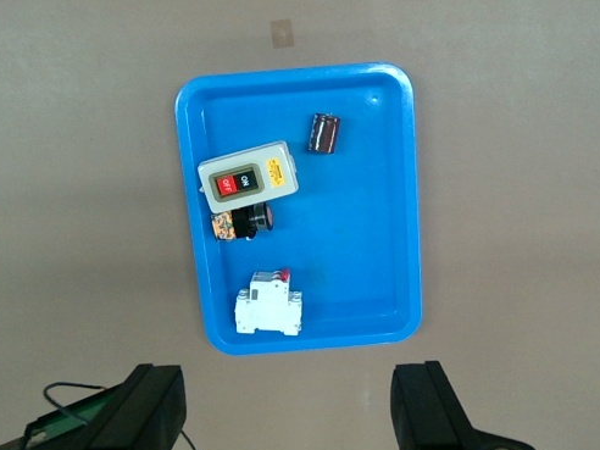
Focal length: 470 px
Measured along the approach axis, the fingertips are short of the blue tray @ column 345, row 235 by 42 cm.
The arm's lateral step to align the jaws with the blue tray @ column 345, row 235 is 4 cm to the right.
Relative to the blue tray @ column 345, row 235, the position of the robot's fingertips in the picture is lower.
